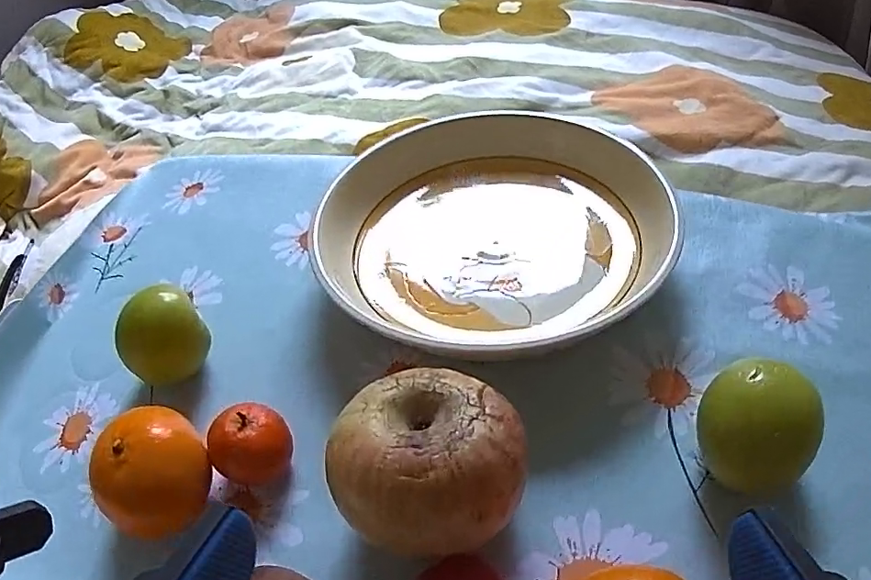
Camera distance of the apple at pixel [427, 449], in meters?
0.175
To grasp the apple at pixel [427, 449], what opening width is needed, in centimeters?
6.8
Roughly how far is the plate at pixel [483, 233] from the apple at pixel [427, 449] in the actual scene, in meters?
0.172
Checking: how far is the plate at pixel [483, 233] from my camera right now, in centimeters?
31.5
